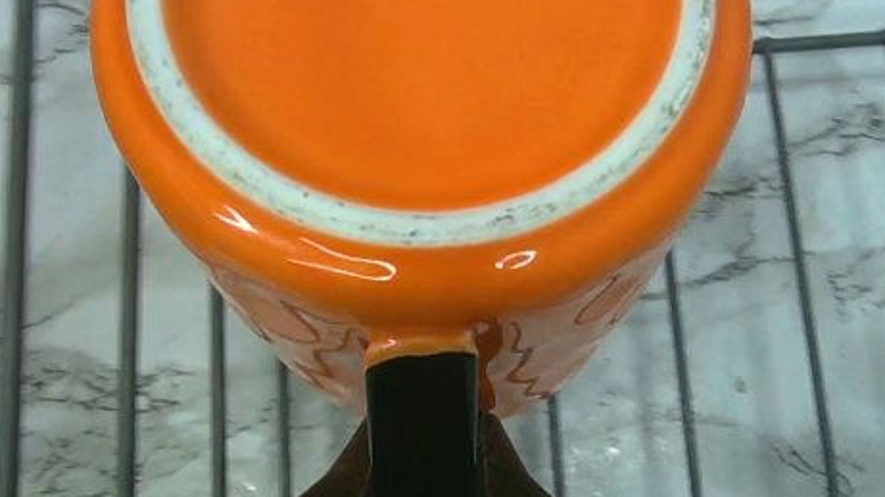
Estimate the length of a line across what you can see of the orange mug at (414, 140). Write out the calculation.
Actual size ≈ 7.1 cm
Edges: (114, 140), (728, 140)
Size in the image = 728 - 114 = 614 px
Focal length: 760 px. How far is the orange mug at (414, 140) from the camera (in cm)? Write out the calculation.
Distance = focal length * actual size / size in the image = 760 * 7.1 / 614 = 8.8 cm
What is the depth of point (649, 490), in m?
0.189
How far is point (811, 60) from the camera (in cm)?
21.0
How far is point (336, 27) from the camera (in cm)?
8.7
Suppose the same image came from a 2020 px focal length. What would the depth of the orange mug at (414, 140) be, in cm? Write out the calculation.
Distance = focal length * actual size / size in the image = 2020 * 7.1 / 614 = 23.4 cm
